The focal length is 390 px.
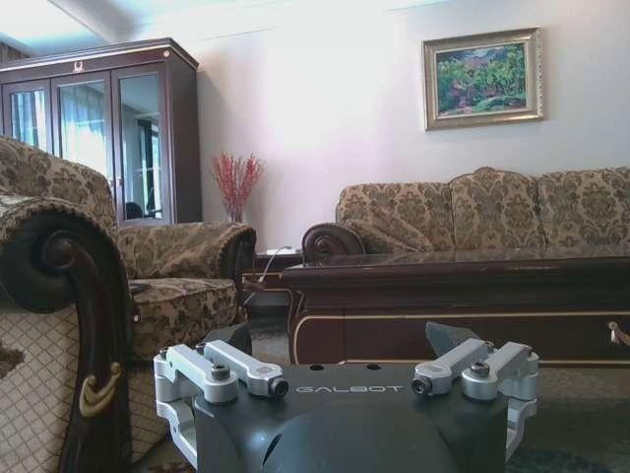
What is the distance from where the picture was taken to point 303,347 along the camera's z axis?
81.6 cm

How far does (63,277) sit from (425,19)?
297.1 centimetres

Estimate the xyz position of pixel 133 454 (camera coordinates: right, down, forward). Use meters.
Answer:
(-0.440, 0.512, 0.927)

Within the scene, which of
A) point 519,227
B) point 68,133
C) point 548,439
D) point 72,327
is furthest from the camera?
point 68,133

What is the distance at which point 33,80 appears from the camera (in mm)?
2939

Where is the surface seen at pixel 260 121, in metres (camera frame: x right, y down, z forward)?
(-0.439, -0.947, 3.048)

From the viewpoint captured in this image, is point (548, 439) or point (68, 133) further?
point (68, 133)

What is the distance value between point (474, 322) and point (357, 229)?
1373mm

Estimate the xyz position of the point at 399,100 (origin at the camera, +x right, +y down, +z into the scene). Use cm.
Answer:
(61.1, -104.6, 284.7)

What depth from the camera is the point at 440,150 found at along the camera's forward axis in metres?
2.796

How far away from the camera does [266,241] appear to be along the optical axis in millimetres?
3027

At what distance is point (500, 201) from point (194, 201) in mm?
2189

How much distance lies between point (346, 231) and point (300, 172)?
1.100 meters

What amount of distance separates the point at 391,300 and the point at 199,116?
2846 mm

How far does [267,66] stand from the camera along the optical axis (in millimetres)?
3037

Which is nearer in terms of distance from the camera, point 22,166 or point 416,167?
point 22,166

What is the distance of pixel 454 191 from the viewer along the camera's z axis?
2541 millimetres

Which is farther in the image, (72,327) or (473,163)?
(473,163)

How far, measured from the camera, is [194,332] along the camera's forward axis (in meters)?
1.112

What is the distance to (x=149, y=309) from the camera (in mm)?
957

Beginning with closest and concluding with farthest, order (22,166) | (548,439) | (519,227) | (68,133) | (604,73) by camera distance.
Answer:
(548,439)
(22,166)
(519,227)
(604,73)
(68,133)

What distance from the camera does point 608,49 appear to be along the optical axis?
2586mm

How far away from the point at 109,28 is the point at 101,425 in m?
3.389
